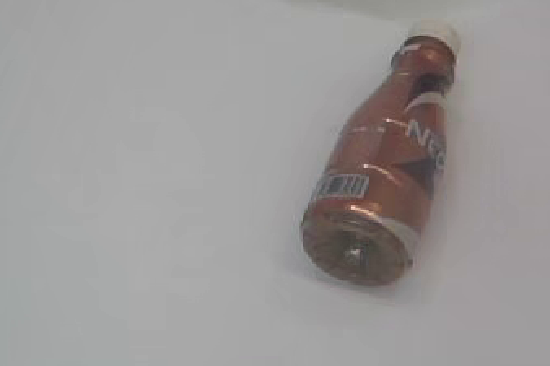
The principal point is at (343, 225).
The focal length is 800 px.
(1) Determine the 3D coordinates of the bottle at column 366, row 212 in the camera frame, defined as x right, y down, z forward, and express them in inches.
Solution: (0.4, -0.3, 14.4)
